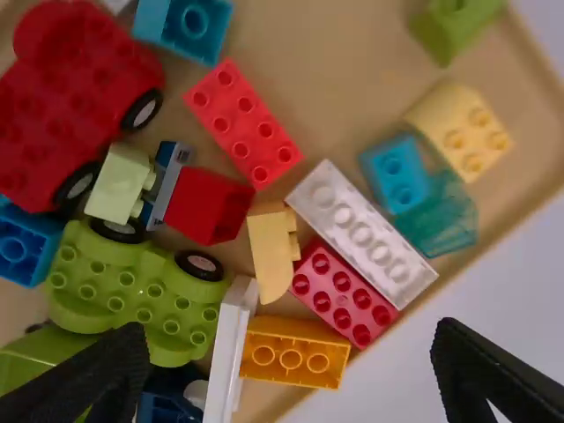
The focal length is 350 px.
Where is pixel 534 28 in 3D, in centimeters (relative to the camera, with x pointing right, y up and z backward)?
(13.9, 10.6, -19.4)

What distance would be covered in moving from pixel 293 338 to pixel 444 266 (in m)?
0.106

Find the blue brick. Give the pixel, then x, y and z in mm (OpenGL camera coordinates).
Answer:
(394, 173), at (53, 21, -174)

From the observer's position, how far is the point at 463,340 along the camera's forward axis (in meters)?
0.078

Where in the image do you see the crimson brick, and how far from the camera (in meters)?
(341, 294), 0.197 meters

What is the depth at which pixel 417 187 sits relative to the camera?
177 millimetres

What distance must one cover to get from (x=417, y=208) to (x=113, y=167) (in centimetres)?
16.2

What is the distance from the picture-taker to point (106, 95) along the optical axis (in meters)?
0.157

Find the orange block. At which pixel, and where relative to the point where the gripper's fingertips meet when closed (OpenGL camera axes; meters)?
(296, 354), offset (0.004, -0.049, -0.109)

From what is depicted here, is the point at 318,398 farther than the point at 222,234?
Yes

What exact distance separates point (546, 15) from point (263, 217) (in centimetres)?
19.5

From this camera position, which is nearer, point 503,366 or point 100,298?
point 503,366

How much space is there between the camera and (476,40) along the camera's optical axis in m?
0.192

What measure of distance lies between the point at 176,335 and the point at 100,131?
0.115 m

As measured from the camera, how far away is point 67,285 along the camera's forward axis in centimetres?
18.4

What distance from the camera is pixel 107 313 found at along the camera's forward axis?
0.188 metres

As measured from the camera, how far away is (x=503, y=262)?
22.4cm

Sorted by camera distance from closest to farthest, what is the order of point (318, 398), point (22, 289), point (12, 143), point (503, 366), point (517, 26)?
point (503, 366)
point (12, 143)
point (517, 26)
point (22, 289)
point (318, 398)

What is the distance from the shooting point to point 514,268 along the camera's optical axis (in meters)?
0.226

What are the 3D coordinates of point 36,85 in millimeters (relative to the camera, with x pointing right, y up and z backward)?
(-115, 59, -155)

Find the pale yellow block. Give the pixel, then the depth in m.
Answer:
(459, 128), 0.182 m
